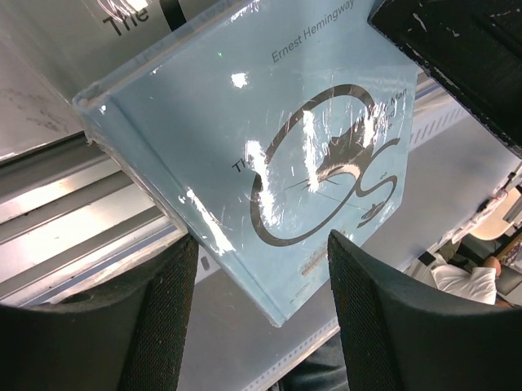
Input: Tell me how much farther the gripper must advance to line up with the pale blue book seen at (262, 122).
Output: 1.6 centimeters
